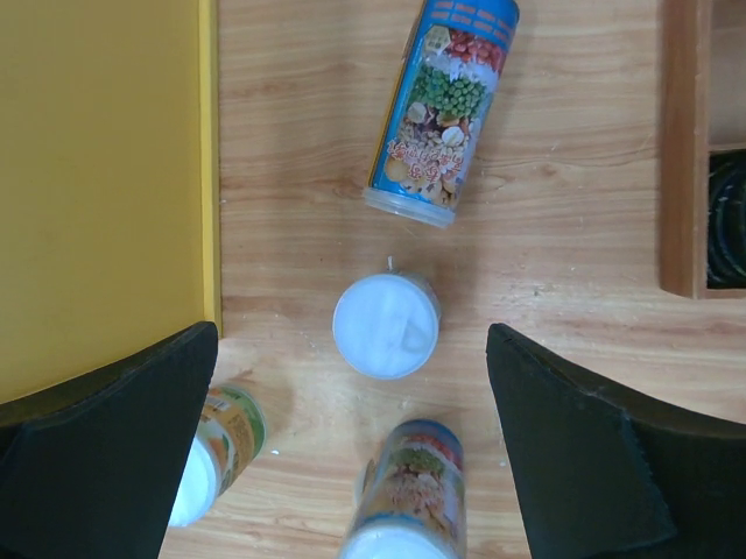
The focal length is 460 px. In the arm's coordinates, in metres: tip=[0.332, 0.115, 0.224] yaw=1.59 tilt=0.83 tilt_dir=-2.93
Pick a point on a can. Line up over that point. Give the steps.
Can: at (459, 43)
Spot straight below the gripper: (406, 296)
Gap right in the picture ≈ 0.032 m
Gap up in the picture ≈ 0.154 m
Picture right, in the arm's axes = (cos(yaw), sin(yaw)) = (cos(1.59), sin(1.59)) = (-0.019, 1.000)
Picture up, in the arm's axes = (-sin(yaw), cos(yaw)) = (-1.000, -0.019)
Move = gap right · picture right + gap up · picture up = 0.032 · (-0.019, 1.000) + 0.154 · (-1.000, -0.019) = (-0.155, 0.029) m
Goal = tip + move = (0.332, 0.115) + (-0.155, 0.029) = (0.177, 0.144) m
Length of the move = √((-0.155)² + 0.029²) = 0.158 m
Lined up already (within 0.02 m)? 0.158 ≥ 0.02, so no
